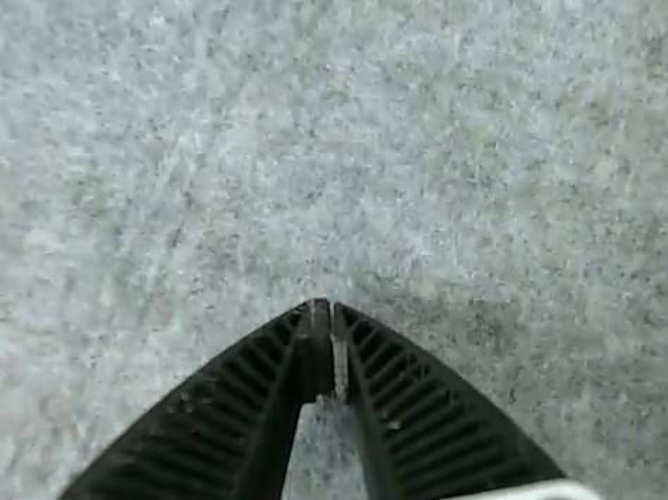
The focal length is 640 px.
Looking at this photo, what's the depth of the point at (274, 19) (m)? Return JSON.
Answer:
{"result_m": 0.138}
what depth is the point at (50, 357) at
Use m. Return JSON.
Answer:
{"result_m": 0.141}
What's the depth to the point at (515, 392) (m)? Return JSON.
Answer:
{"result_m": 0.132}
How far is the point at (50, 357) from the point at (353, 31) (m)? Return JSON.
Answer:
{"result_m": 0.096}
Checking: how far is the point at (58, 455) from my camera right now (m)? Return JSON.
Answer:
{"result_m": 0.140}
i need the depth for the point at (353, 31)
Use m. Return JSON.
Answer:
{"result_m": 0.137}
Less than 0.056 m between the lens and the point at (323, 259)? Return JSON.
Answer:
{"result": false}
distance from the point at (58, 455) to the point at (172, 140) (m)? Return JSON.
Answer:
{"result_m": 0.071}
